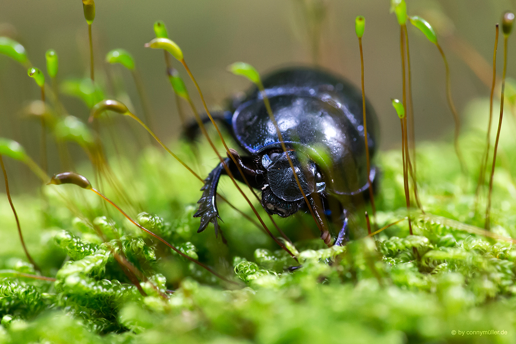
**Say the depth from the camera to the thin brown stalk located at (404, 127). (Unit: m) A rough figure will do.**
around 0.03 m

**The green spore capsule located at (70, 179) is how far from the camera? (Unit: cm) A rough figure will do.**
around 2 cm

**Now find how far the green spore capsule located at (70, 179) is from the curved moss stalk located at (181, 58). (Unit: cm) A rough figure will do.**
around 1 cm

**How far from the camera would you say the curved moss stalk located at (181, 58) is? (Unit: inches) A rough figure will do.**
around 1 in

